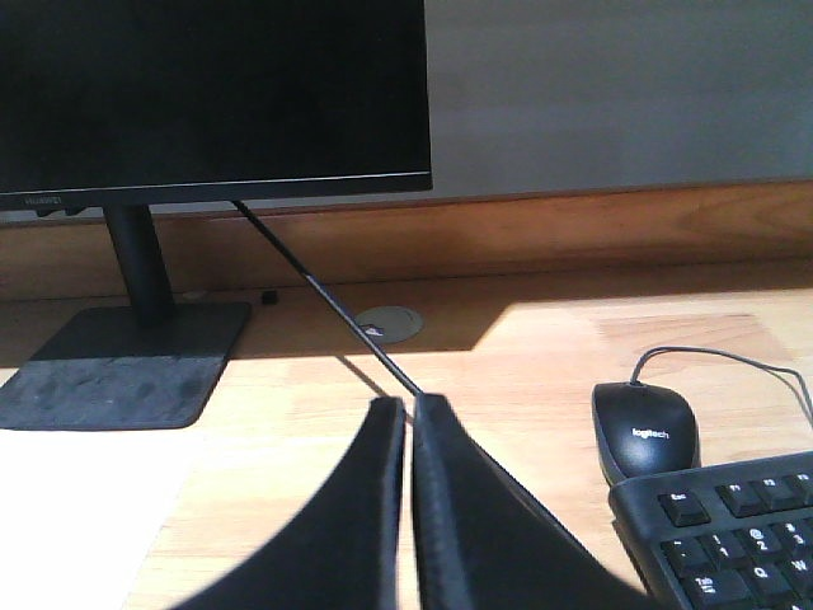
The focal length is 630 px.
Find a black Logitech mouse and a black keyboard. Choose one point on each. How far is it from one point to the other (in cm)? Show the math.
Black Logitech mouse: at (644, 425), depth ≈ 38.6 cm
Black keyboard: at (715, 536), depth ≈ 30.8 cm
Difference in the image plane ≈ 3.7 cm
Depth difference = 38.6 − 30.8 = 7.8 cm
Total distance = √(difference in the image plane² + depth difference²) = √(3.7² + 7.8²) = 8.6 cm
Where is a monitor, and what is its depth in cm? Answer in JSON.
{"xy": [140, 104], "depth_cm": 41.1}
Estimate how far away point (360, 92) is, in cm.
40.3
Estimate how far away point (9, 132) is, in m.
0.422
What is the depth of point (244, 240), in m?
0.637
